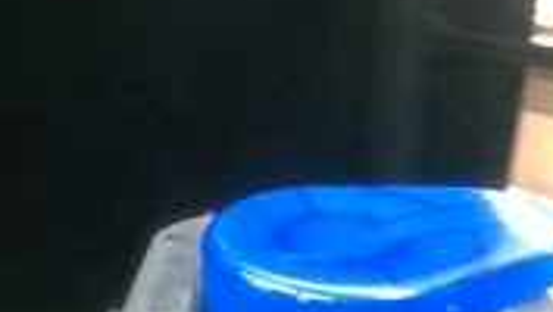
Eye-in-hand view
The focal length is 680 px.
### What's the z-distance of the surface at (x=173, y=32) from the camera (metres)? Number only.
1.18

### What's the z-distance of the surface at (x=251, y=20) from the camera (metres)? Number only.
1.26

### What's the z-distance of the surface at (x=482, y=57) from the camera (metres)? Number only.
1.34

